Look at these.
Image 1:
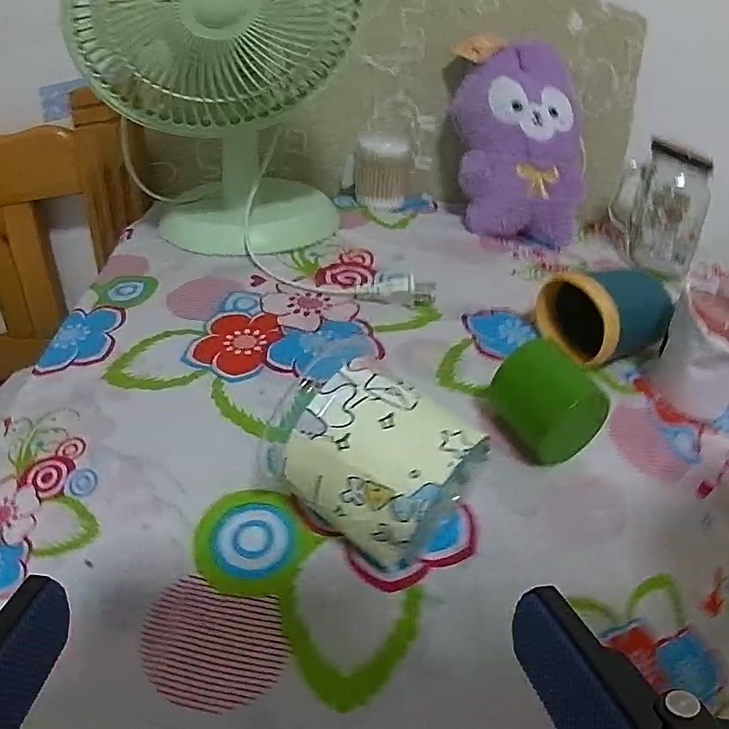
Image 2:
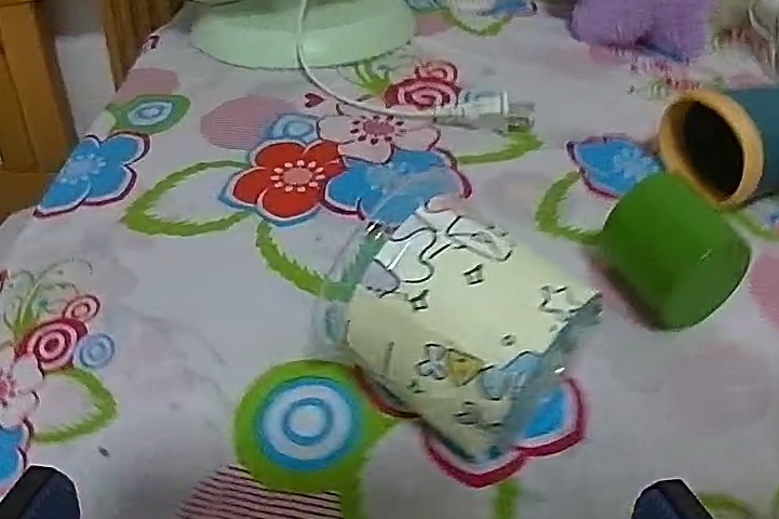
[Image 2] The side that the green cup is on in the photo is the right.
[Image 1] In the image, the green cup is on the right.
